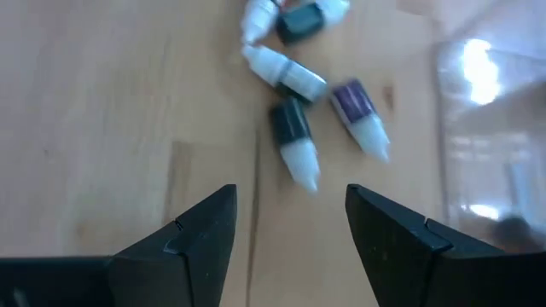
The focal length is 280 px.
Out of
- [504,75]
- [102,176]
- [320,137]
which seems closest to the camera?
[102,176]

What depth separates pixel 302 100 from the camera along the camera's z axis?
153 millimetres

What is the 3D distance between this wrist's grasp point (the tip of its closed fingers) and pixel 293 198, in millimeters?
43

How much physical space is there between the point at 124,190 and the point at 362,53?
0.533 feet

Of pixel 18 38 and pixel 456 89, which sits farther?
pixel 456 89

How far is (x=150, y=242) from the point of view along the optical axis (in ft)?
0.202

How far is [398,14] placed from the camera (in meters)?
0.196

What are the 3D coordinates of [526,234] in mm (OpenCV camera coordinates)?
(167, 54, 180)

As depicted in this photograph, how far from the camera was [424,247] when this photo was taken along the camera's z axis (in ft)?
0.214

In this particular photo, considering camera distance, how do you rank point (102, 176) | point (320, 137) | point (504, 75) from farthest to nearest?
1. point (504, 75)
2. point (320, 137)
3. point (102, 176)

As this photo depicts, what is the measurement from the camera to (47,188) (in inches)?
4.98

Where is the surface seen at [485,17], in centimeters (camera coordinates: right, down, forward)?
(16.7, -10.6, 21.4)

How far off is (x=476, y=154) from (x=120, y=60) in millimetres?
227

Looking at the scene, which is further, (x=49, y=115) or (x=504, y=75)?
(x=504, y=75)

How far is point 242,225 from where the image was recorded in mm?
143

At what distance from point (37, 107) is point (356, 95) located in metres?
0.162

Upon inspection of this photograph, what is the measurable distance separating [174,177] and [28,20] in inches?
4.28

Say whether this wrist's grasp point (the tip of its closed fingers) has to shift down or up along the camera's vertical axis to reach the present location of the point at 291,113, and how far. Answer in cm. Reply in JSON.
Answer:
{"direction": "up", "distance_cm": 3.9}

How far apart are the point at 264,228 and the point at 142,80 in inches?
3.97

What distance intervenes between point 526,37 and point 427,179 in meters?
0.159

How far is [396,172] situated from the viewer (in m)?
0.169

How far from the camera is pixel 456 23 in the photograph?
0.206 m

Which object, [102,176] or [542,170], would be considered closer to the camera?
[102,176]

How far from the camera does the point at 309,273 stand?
0.145 m

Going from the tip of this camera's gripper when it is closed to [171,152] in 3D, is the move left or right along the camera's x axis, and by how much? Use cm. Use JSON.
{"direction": "left", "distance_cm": 6.2}

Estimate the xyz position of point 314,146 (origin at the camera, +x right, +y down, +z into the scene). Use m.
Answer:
(0.024, -0.004, 0.160)

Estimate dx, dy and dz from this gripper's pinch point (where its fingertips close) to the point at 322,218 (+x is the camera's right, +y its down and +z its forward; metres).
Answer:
(0.017, 0.018, 0.044)
